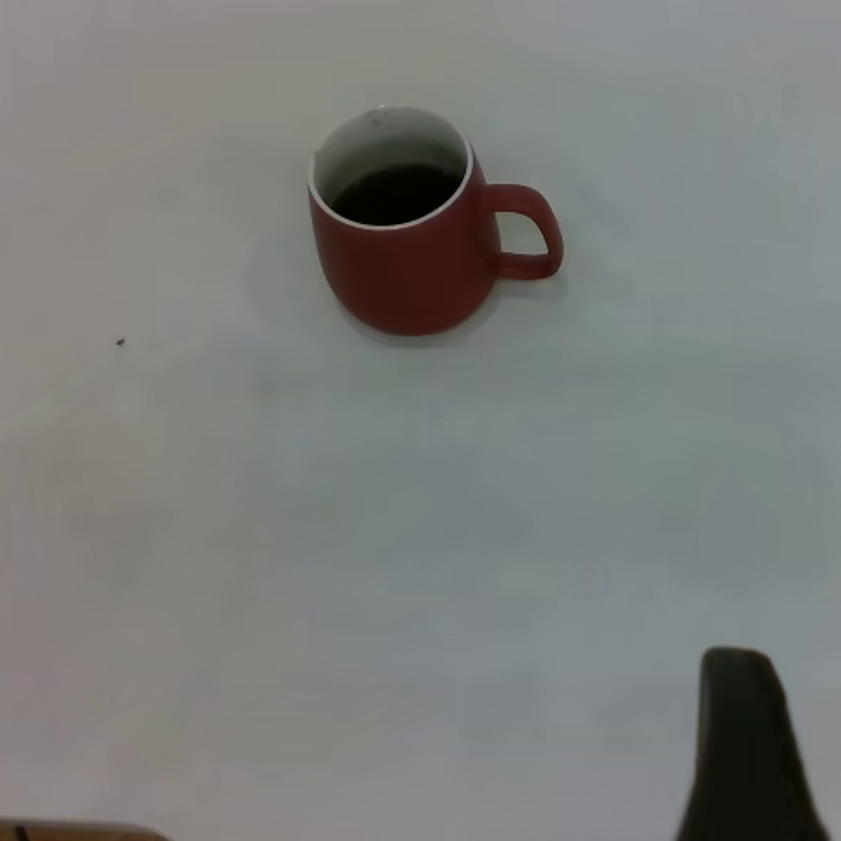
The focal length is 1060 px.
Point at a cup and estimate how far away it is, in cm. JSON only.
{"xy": [403, 263], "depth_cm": 52.0}
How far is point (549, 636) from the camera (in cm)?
49.4
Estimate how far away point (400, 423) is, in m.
0.552
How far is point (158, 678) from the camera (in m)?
0.489
